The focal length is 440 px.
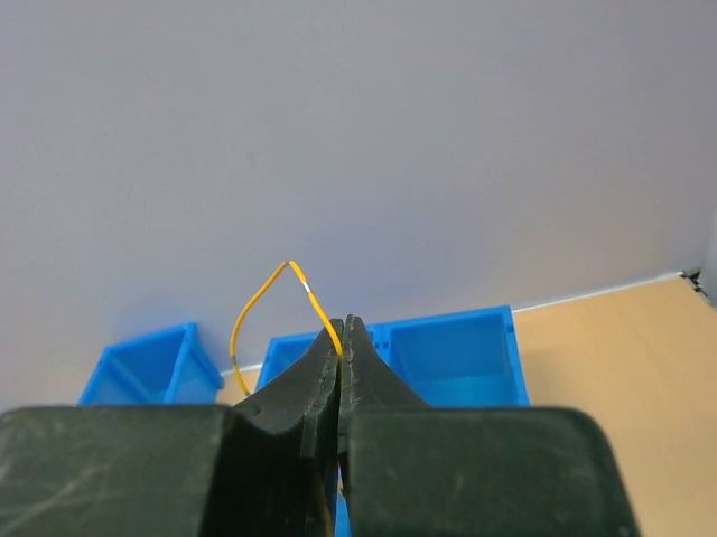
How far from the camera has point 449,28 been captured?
0.424m

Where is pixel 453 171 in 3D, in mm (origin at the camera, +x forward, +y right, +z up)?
(515, 108, 116)

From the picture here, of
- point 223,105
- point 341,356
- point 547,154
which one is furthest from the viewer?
point 547,154

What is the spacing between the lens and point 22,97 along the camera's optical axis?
17.63 inches

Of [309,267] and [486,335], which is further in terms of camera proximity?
[309,267]

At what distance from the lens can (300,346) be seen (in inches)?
22.51

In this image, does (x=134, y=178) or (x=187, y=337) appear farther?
(x=187, y=337)

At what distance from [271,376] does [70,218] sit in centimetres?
31.5

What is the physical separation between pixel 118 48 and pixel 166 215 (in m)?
0.188

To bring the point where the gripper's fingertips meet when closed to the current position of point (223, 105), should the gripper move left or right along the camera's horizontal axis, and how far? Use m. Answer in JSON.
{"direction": "left", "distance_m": 0.139}

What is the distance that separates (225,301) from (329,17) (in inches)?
15.34

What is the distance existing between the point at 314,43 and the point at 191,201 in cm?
23.4

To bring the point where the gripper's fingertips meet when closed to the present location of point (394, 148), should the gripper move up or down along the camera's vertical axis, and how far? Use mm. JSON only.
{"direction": "up", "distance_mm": 158}

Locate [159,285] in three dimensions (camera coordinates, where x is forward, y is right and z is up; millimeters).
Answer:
(607, -277, -20)

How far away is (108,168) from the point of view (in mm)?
499

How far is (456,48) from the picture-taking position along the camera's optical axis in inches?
17.14

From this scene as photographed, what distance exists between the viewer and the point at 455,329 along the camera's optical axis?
540mm

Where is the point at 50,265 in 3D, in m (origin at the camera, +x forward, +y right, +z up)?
(0.579, -0.410, 0.008)

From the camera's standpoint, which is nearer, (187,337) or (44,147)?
(44,147)

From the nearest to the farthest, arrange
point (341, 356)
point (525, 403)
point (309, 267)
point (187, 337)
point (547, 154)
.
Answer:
point (341, 356) → point (525, 403) → point (547, 154) → point (309, 267) → point (187, 337)

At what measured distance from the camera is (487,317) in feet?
1.702

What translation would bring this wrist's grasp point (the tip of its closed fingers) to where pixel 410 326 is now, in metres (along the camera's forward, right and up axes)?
(0.395, 0.066, -0.048)

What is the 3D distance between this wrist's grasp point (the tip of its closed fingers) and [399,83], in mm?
374

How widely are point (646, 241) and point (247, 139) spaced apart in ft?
1.729

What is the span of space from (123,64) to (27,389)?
1.947ft

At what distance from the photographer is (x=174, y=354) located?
0.668 meters

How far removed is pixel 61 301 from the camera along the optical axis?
2.023ft
